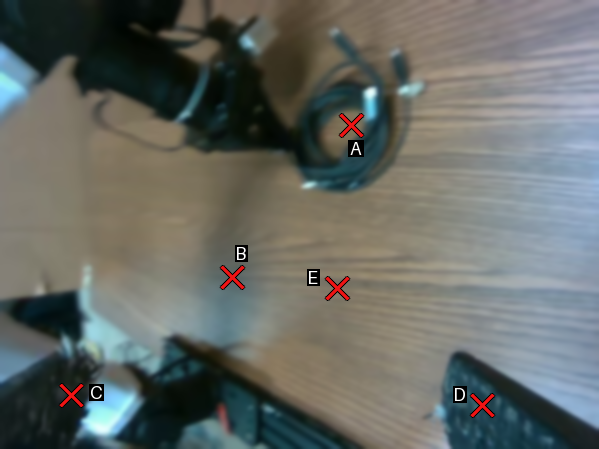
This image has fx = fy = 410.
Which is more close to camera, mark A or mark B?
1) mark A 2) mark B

1)

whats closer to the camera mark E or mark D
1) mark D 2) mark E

1)

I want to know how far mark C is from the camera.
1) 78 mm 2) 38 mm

1)

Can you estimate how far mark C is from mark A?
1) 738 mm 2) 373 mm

2)

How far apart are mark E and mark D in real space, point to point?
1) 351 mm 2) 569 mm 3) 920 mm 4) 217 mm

1)

